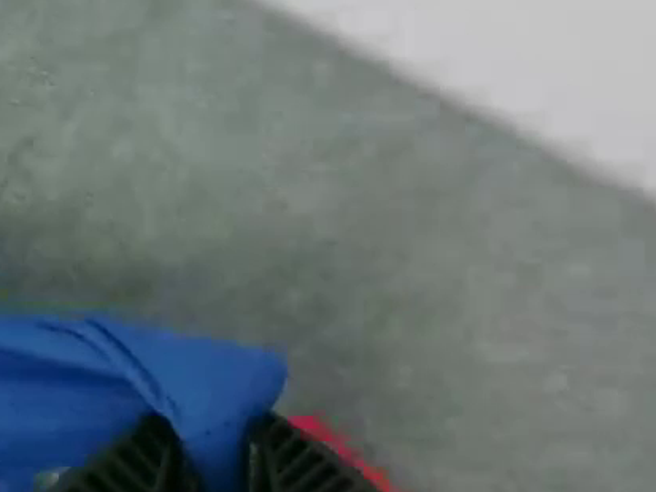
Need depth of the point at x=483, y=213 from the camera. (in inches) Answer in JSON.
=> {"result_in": 18.3}
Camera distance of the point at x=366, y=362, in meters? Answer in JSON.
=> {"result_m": 0.393}
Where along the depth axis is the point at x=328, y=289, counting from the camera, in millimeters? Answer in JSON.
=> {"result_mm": 394}
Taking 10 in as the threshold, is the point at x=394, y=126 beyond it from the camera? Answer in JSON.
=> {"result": true}
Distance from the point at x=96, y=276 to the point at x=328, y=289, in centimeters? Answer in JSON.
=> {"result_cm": 12.6}
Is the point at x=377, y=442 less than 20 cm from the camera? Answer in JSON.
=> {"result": false}
